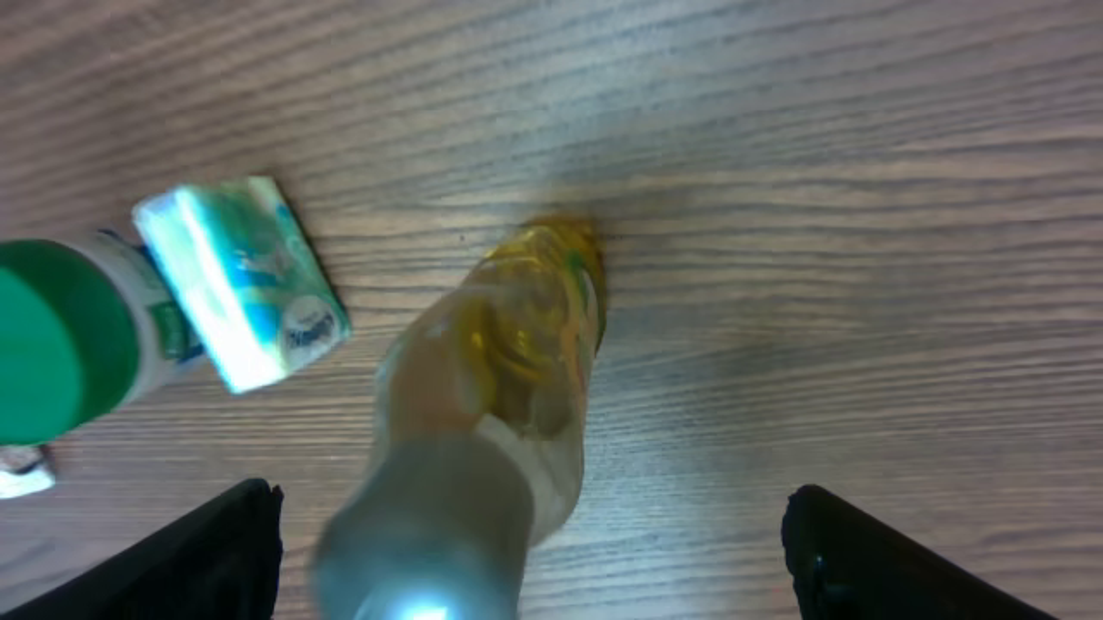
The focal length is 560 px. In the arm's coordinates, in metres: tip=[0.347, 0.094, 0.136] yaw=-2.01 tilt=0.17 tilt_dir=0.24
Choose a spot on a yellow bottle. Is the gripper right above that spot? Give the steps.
Yellow bottle: pixel (469, 493)
Where the gripper would land: (545, 512)
Offset right in the image ~ -0.010 m
Offset up in the image ~ 0.012 m
Image right, in the arm's axes = (cos(yaw), sin(yaw)) = (cos(-2.01), sin(-2.01)) = (-0.425, -0.905)
Image up, in the arm's axes = (-sin(yaw), cos(yaw)) = (0.905, -0.425)
Move = offset right * image right + offset up * image up = -0.010 * (-0.425, -0.905) + 0.012 * (0.905, -0.425) = (0.015, 0.004) m
Target = tip + move = (0.347, 0.094) + (0.015, 0.004) = (0.362, 0.098) m
Distance to move = sqrt(0.015**2 + 0.004**2) = 0.016 m
Lined up (within 0.02 m)? 0.016 < 0.02, so yes
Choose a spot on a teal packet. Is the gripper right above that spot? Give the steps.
Teal packet: pixel (219, 231)
Where the gripper would land: (545, 512)
Offset right in the image ~ -0.126 m
Offset up in the image ~ 0.030 m
Image right, in the arm's axes = (cos(yaw), sin(yaw)) = (cos(-2.01), sin(-2.01)) = (-0.425, -0.905)
Image up, in the arm's axes = (-sin(yaw), cos(yaw)) = (0.905, -0.425)
Move = offset right * image right + offset up * image up = -0.126 * (-0.425, -0.905) + 0.030 * (0.905, -0.425) = (0.081, 0.101) m
Target = tip + move = (0.347, 0.094) + (0.081, 0.101) = (0.428, 0.195) m
Distance to move = sqrt(0.081**2 + 0.101**2) = 0.129 m
Lined up (within 0.02 m)? 0.129 >= 0.02, so no
